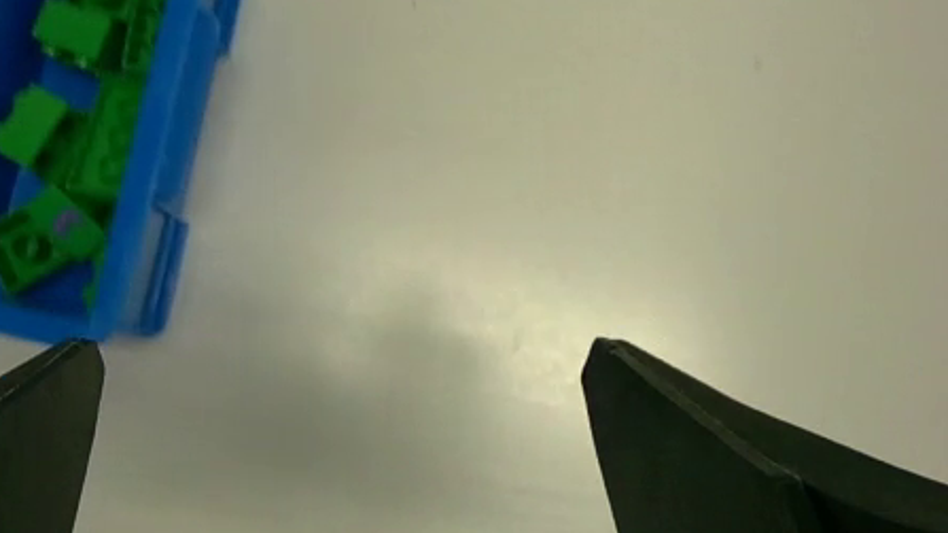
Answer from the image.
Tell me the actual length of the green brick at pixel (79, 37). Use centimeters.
Around 3.8 cm, longest side.
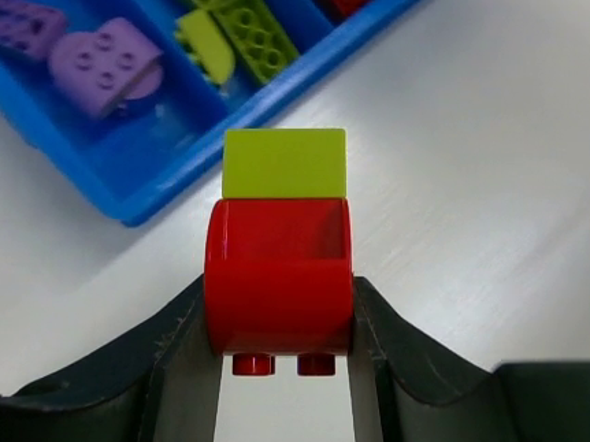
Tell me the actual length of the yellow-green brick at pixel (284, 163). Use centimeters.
Around 3.1 cm, longest side.
